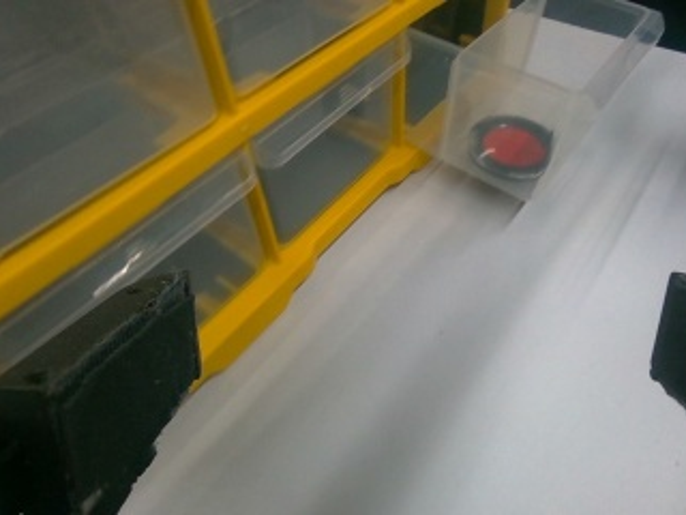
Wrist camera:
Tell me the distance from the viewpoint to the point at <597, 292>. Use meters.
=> About 0.264 m.
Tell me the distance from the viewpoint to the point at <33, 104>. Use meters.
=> About 0.138 m.
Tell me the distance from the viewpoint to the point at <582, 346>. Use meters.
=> About 0.245 m.
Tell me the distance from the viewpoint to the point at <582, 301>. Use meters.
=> About 0.262 m.
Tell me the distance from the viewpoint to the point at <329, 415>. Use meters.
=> About 0.236 m.
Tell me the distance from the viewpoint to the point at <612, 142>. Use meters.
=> About 0.344 m.
